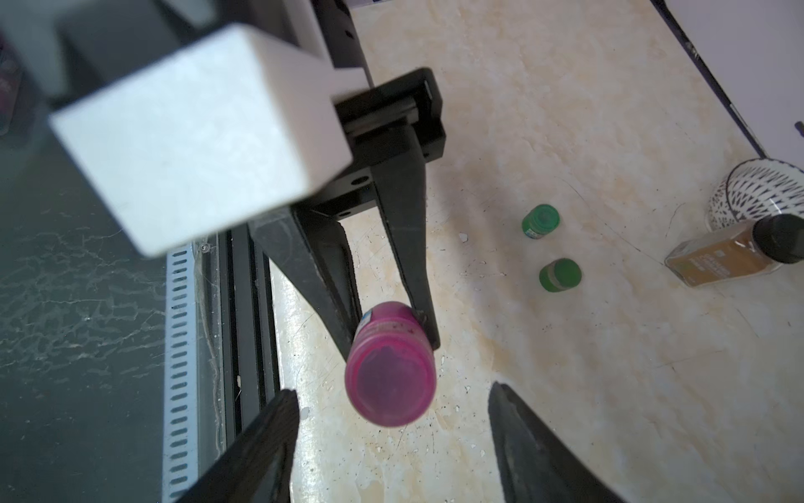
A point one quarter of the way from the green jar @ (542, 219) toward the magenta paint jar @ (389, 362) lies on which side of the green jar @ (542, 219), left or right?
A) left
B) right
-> A)
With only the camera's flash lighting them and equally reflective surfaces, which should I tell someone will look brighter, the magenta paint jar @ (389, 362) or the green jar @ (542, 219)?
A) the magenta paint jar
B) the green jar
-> A)
